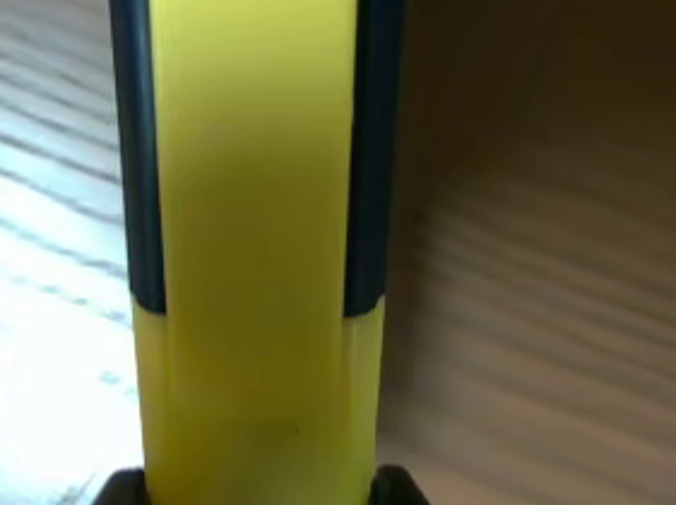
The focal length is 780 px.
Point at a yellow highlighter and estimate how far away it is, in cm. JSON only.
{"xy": [256, 8], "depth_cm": 6.3}
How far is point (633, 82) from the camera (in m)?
0.124
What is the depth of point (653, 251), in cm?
13.4
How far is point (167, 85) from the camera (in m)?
0.065
